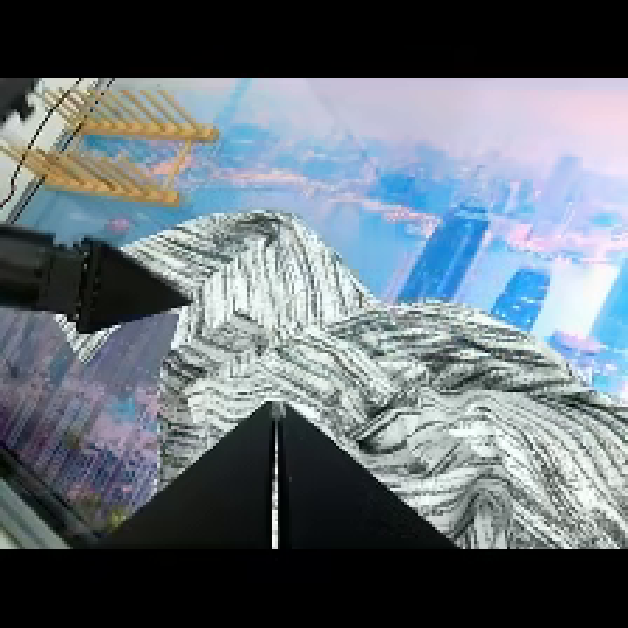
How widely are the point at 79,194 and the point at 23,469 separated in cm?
43.2

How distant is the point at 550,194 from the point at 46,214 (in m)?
0.757

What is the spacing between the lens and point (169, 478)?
0.361ft

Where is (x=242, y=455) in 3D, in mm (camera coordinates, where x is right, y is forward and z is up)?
(-6, 127, -21)

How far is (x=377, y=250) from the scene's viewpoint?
2.078 feet

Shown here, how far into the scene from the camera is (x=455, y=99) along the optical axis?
66.1 centimetres

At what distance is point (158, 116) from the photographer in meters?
0.955

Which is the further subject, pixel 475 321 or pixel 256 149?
pixel 256 149

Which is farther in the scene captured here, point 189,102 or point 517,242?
point 189,102

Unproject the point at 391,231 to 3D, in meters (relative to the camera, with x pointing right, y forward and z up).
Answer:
(0.117, 0.634, 0.115)

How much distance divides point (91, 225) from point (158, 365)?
31.3 cm

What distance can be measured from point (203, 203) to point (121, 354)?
21.6cm

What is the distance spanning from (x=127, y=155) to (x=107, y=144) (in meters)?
0.065

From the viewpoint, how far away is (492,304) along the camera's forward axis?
21.42 inches

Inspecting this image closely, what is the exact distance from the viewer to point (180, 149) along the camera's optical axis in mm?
888

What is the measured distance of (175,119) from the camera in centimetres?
92.6

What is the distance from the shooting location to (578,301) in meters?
0.508

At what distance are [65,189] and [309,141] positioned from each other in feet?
1.478

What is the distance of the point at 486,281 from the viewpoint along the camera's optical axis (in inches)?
21.94

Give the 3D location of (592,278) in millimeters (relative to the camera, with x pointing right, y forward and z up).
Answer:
(253, 510, 55)
